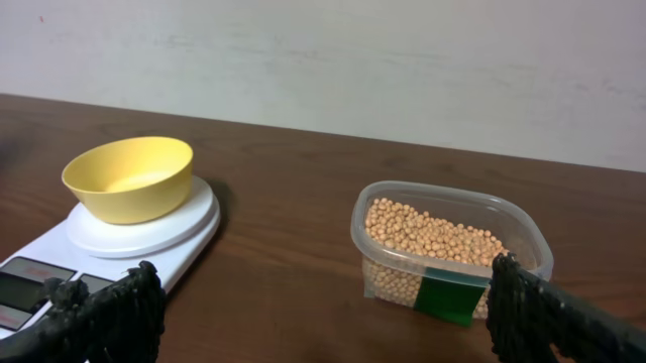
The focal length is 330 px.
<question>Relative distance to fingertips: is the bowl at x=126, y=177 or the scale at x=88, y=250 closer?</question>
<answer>scale</answer>
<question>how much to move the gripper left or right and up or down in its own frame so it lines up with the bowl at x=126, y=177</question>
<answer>left 0.224 m, down 0.082 m</answer>
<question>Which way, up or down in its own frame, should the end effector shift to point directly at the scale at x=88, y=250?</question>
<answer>down</answer>
